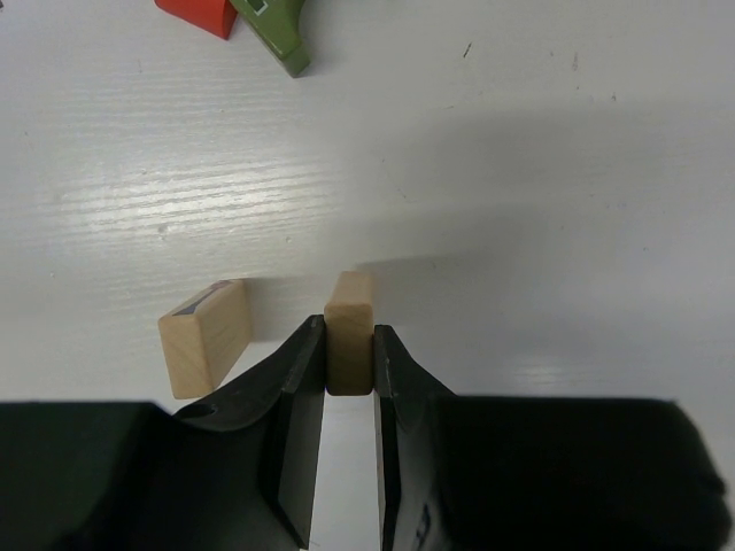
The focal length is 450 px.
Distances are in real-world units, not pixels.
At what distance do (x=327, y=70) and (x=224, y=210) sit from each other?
75 millimetres

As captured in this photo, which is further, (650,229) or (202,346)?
(650,229)

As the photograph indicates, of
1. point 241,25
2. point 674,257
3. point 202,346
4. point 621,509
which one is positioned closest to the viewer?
point 621,509

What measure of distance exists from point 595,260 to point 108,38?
0.23m

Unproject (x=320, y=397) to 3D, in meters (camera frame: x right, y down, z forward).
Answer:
(-0.009, 0.022, 0.084)

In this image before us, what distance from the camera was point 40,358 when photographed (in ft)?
0.70

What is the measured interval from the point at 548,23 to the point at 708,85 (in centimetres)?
7.5

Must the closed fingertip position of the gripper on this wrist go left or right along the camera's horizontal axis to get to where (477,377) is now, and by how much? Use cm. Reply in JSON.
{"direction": "right", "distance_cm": 5.9}

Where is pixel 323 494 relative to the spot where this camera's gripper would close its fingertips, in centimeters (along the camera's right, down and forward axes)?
(-0.2, 2.4, -6.5)

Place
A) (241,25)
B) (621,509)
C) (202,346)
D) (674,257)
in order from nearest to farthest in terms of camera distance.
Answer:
(621,509)
(202,346)
(241,25)
(674,257)

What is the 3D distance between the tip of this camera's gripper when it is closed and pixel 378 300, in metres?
0.06

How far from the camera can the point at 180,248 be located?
0.20 metres

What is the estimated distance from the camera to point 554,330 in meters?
0.21

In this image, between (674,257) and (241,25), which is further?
(674,257)

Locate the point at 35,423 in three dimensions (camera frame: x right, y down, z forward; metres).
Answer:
(-0.025, 0.011, 0.033)

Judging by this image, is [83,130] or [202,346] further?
[83,130]

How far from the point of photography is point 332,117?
19.4 centimetres

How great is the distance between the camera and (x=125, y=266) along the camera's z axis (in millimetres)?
205

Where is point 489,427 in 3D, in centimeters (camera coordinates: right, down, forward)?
(0.9, 1.1, 3.3)

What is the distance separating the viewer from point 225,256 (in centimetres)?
20.4

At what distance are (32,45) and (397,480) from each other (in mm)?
238

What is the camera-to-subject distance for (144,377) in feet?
0.70

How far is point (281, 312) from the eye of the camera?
0.689 feet

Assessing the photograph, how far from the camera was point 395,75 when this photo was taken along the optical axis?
191 mm

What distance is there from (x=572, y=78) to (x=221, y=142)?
15.4cm

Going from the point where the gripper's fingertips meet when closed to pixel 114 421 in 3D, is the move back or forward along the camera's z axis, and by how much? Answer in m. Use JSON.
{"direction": "back", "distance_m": 0.116}
